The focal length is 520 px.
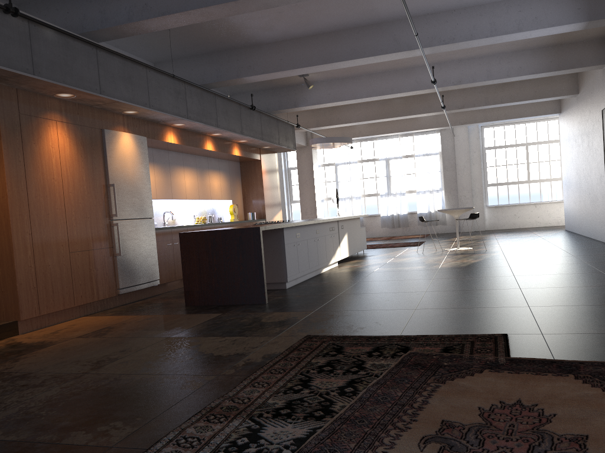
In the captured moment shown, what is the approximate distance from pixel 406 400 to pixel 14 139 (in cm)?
522

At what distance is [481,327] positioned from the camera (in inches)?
173

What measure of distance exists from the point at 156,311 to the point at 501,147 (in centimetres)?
1541

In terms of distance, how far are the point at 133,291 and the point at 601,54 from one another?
369 inches

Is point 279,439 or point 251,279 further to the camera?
point 251,279

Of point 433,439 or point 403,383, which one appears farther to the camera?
point 403,383

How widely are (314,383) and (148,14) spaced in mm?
4920

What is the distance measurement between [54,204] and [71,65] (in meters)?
1.62

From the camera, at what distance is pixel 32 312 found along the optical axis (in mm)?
5830

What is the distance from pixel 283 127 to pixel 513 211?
10045mm

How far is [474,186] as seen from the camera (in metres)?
18.9

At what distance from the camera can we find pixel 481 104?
1331cm

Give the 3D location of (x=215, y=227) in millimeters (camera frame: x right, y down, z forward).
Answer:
(-2081, -191, 10003)

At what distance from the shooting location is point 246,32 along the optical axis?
26.7ft

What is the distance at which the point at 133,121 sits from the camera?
7.77 m

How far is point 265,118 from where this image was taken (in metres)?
11.4

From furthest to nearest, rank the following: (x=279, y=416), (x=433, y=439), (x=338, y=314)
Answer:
(x=338, y=314) → (x=279, y=416) → (x=433, y=439)

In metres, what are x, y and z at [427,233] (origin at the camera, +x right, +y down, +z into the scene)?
(3.82, -0.15, 19.44)

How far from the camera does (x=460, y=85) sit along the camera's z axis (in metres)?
10.7

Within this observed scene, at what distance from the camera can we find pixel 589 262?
316 inches

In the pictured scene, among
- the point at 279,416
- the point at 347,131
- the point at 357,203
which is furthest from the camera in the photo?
the point at 357,203

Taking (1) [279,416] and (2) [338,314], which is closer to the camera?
(1) [279,416]

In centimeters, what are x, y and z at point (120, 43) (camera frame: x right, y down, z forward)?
(-320, -305, 821)
